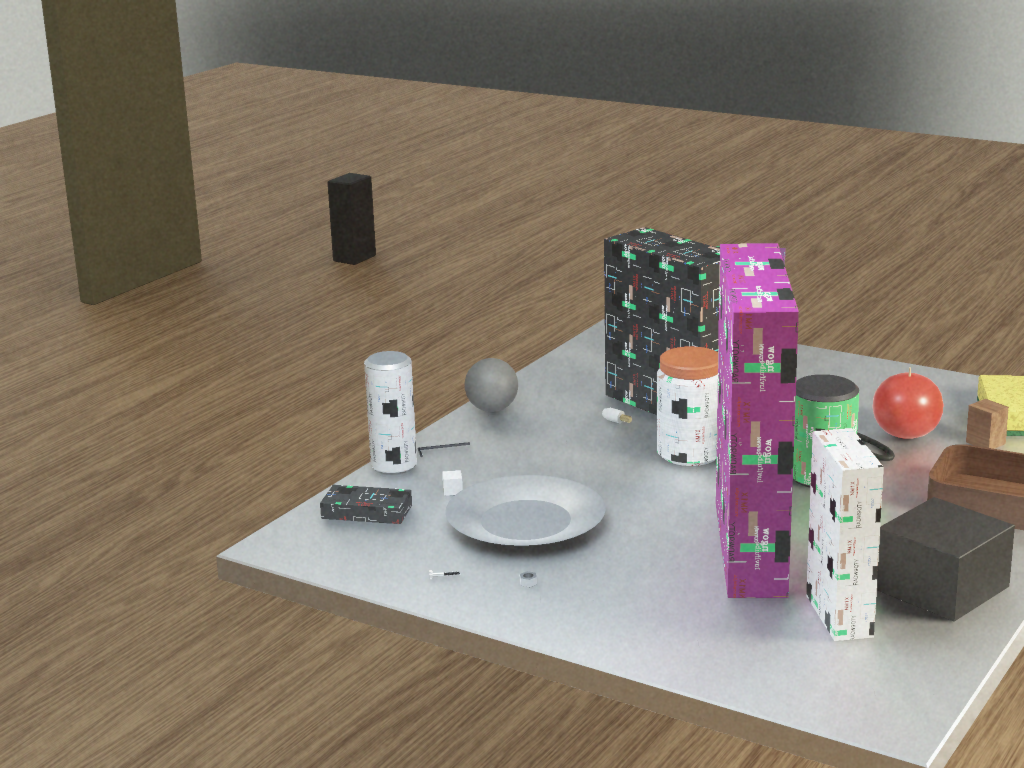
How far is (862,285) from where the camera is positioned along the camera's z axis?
476.4cm

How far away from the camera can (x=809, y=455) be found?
1.86 m

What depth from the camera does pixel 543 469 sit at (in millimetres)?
1941

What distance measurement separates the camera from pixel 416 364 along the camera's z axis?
429.2 cm

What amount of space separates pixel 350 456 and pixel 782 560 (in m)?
2.23

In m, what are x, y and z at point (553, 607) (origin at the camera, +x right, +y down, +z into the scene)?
(0.040, 0.216, 1.644)

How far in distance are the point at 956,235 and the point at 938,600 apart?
3756 millimetres

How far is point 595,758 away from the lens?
2.67 m

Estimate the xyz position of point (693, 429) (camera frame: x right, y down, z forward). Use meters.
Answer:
(0.205, 0.051, 1.915)

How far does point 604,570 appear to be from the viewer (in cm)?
171.1

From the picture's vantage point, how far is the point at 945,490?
179.0 cm

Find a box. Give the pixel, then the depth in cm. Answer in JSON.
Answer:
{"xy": [844, 533], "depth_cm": 152.8}

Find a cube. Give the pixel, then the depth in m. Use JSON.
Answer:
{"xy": [452, 482], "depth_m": 1.878}

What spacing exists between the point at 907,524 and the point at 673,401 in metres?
0.36

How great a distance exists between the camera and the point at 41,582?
3265 millimetres

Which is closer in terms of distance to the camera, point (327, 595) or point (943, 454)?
point (327, 595)

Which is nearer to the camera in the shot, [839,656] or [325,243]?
[839,656]

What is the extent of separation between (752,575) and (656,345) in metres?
0.47

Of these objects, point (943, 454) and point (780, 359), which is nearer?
point (780, 359)
